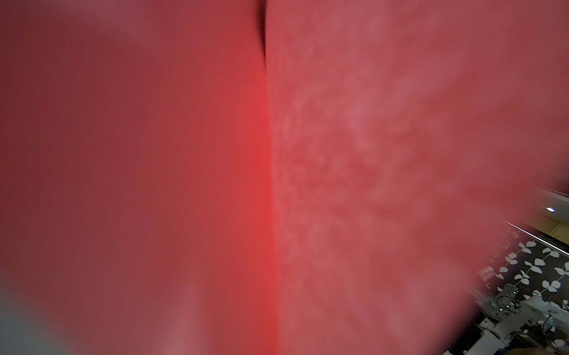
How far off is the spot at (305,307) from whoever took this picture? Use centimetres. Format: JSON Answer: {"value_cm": 6.8}
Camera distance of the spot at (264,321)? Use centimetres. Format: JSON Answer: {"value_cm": 7.2}
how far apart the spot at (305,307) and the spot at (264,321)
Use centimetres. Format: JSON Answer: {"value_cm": 1.7}
